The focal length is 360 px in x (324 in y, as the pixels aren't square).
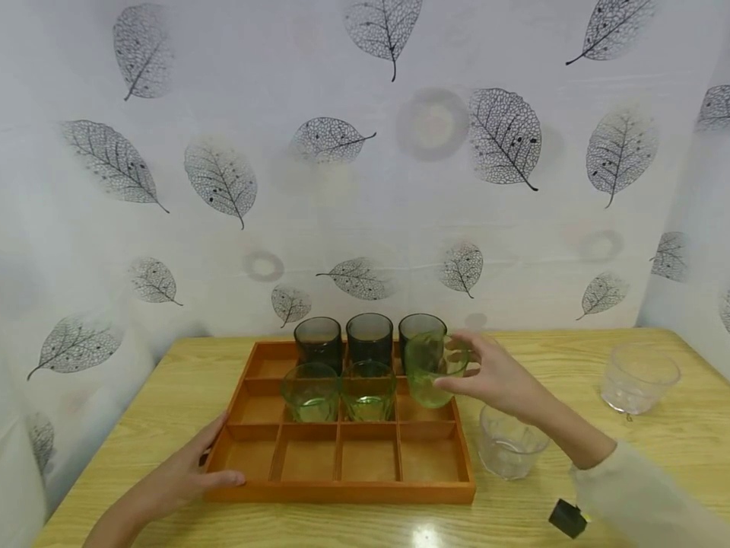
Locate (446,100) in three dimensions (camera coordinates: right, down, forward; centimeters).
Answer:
(10.8, -25.6, 48.0)

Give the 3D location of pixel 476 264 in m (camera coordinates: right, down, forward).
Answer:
(0.195, -0.018, 0.632)

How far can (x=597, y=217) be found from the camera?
580mm

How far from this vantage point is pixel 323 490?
1.413 ft

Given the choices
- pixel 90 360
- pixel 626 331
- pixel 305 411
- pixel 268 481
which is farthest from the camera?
pixel 626 331

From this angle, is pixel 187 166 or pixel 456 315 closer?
pixel 187 166

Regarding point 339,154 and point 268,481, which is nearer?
point 268,481

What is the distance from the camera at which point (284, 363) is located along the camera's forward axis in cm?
67.8

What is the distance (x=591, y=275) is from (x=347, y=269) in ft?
1.418

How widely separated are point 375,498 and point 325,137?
528 millimetres

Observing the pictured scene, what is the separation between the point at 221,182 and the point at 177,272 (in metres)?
0.241

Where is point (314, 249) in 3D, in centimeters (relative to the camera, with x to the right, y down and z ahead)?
(-8.9, -4.7, 62.6)

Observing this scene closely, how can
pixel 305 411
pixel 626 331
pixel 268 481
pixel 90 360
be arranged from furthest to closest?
pixel 626 331 > pixel 90 360 > pixel 305 411 > pixel 268 481

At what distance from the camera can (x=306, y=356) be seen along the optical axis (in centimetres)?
56.8

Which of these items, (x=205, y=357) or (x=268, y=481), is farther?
(x=205, y=357)

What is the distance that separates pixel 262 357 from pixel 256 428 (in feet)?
0.496

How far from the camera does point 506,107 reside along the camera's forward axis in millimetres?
485

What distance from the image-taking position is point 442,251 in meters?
0.619

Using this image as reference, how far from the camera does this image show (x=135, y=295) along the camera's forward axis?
0.661 m

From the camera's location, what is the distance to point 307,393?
57.6 centimetres

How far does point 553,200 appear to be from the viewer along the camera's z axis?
560 mm

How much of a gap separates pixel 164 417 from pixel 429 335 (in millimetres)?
450

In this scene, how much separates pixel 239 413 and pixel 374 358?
23.9cm
